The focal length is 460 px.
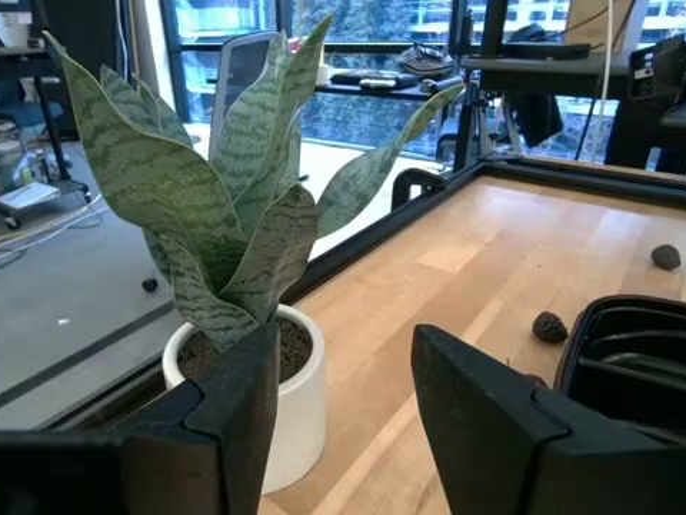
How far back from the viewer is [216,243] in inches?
7.81

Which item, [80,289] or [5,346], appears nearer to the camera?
[5,346]

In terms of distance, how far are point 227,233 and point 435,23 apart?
3.501 metres

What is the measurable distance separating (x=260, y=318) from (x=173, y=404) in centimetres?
17.9

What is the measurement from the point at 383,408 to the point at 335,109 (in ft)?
11.350

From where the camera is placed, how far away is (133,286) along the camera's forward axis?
6.523ft

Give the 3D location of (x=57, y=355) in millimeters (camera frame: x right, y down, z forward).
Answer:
(-1018, 350, 1563)

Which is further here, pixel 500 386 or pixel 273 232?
pixel 273 232

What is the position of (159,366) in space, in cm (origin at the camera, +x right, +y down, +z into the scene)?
(-13.3, 7.9, 32.4)

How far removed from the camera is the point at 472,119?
219.1 centimetres

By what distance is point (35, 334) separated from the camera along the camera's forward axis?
1.665 m

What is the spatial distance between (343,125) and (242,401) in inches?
143.89

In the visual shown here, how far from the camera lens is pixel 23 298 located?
1884 mm

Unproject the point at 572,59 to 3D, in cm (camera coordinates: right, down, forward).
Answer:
(48.4, -42.0, 102.2)

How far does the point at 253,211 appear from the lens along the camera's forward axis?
0.207m

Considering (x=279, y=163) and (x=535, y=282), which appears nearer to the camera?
(x=279, y=163)

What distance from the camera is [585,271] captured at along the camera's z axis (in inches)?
19.64

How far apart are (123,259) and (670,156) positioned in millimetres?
2145

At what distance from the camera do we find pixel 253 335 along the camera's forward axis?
93mm

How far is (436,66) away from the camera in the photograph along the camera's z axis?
84.76 inches

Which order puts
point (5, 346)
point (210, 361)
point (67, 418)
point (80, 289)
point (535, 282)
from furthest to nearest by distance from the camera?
point (80, 289) → point (5, 346) → point (535, 282) → point (67, 418) → point (210, 361)

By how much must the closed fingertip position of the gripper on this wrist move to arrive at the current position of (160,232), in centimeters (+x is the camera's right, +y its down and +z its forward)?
(-7.8, -3.1, 7.9)

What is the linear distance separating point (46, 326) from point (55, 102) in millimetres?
2156

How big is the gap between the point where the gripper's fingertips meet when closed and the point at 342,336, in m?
0.281

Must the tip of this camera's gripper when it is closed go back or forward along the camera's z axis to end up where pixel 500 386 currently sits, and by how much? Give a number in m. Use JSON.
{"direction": "back", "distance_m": 0.036}

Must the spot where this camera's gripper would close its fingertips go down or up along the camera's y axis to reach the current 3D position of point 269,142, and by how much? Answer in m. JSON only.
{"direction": "up", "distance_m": 0.069}

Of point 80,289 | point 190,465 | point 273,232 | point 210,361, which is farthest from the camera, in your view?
point 80,289
